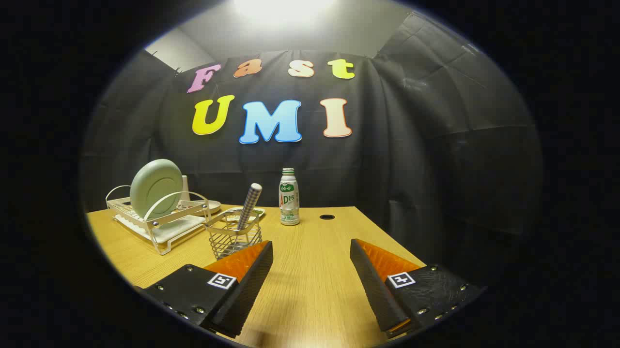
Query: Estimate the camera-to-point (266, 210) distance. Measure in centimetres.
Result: Looks like 64.2 cm.
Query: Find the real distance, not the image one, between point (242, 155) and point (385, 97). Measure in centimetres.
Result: Roughly 97.9 cm.
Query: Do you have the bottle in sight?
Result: Yes
